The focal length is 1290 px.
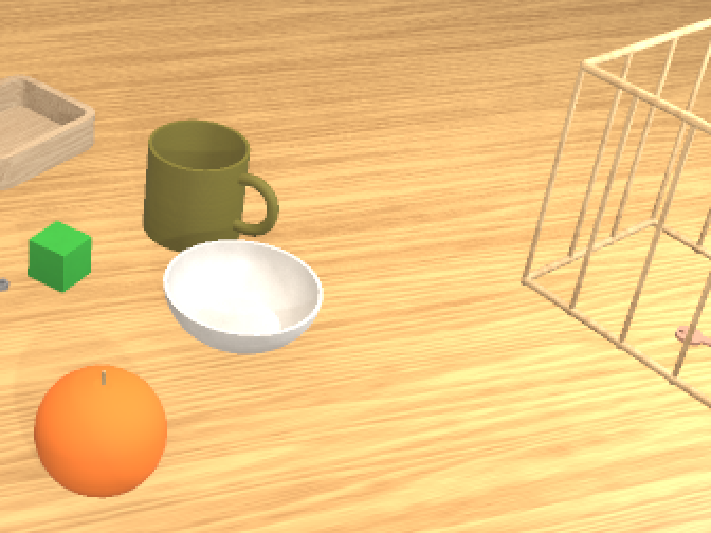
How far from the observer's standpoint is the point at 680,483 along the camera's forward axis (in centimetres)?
91.5

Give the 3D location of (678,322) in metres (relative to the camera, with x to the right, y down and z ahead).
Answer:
(0.253, 0.044, 1.071)

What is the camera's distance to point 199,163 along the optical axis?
1.088m

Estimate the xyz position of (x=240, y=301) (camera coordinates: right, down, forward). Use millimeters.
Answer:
(-90, 27, 996)

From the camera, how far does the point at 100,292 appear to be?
3.227ft

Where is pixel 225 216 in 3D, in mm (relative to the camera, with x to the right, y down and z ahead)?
(-105, -40, 1037)

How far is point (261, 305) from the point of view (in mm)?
996

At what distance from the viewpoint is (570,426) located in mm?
945

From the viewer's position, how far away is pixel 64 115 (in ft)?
3.833

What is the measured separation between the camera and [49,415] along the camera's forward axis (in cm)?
77.5

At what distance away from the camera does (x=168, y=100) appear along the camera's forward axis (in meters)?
1.252

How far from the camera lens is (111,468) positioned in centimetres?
77.0
